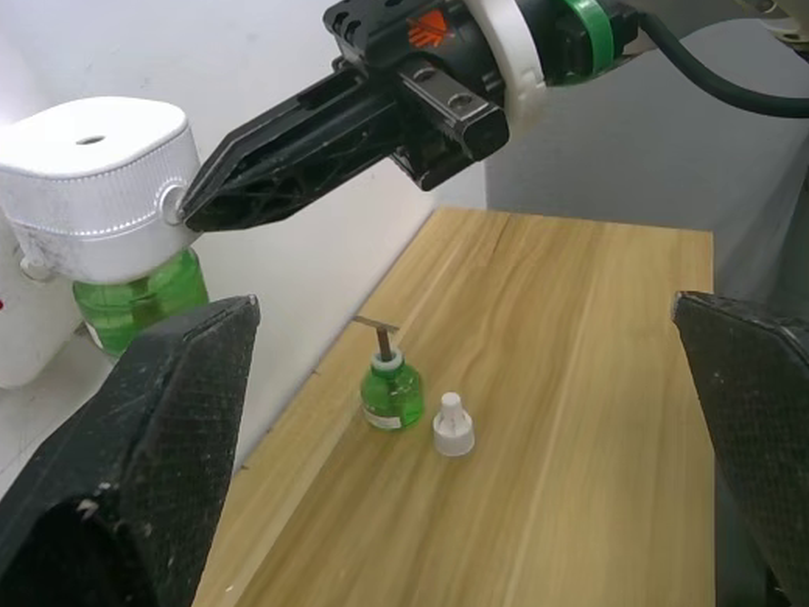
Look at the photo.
| the small white cap grasp width | 1.0 inches. |
| distance from camera to the small white cap | 15.6 inches. |
| sensor-to-green liquid bottle distance | 7.6 inches. |
